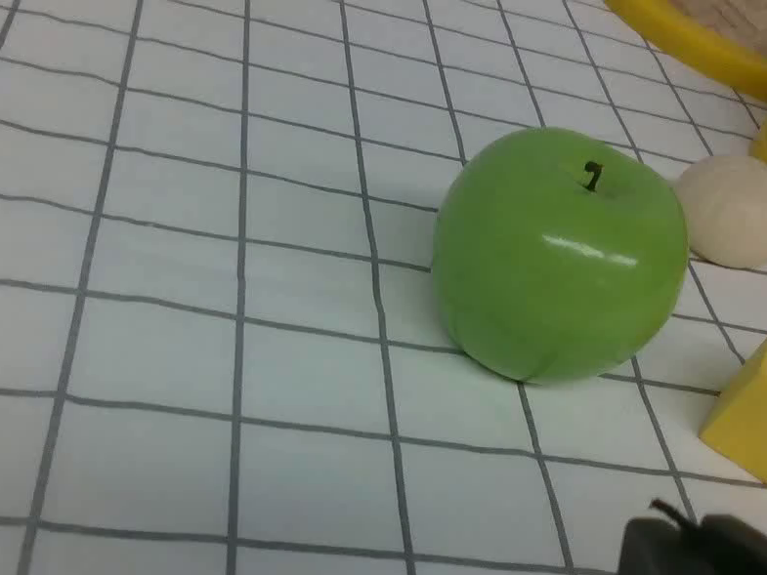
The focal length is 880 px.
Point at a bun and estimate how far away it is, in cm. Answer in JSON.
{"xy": [736, 209], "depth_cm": 36.8}
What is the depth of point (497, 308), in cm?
26.3
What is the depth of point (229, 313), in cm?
27.2
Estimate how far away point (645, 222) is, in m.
0.26
